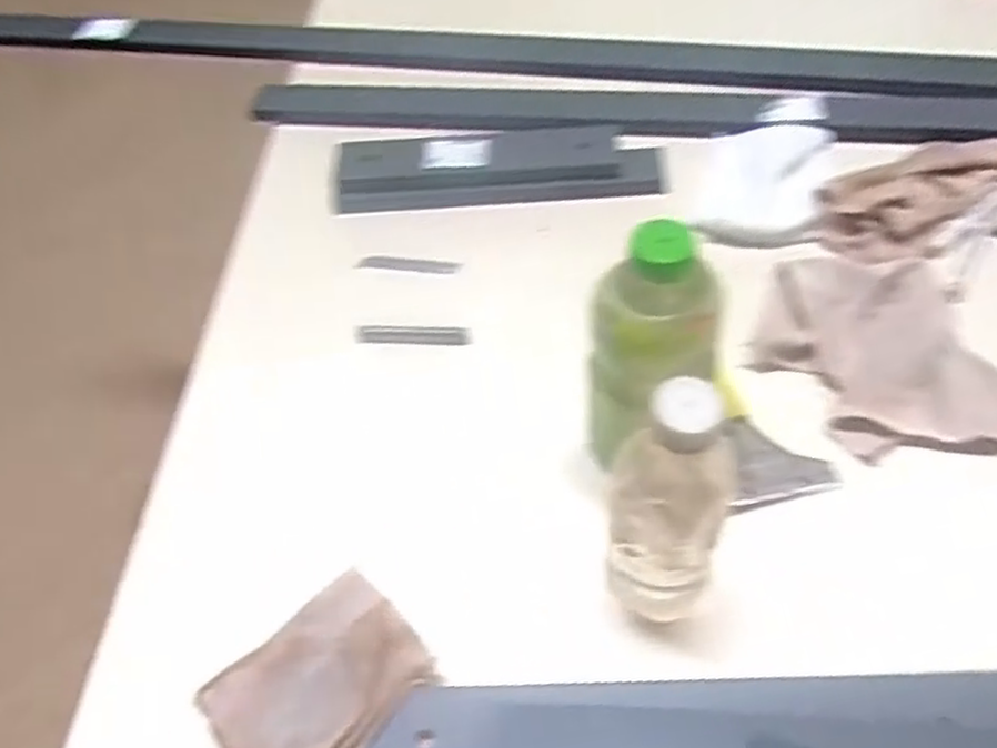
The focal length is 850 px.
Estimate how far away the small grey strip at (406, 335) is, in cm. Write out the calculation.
Endpoints: (356, 334), (469, 337)
True span: about 10.5 cm
Span in the image = sqrt((469 - 356)^2 + (337 - 334)^2) = 113 px
Depth = focal length * true span / span in the image = 850 * 10.5 / 113 = 79.0 cm
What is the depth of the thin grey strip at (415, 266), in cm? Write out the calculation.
Endpoints: (359, 261), (459, 269)
True span: about 9.7 cm
Span in the image = sqrt((459 - 359)^2 + (269 - 261)^2) = 100 px
Depth = focal length * true span / span in the image = 850 * 9.7 / 100 = 82.5 cm
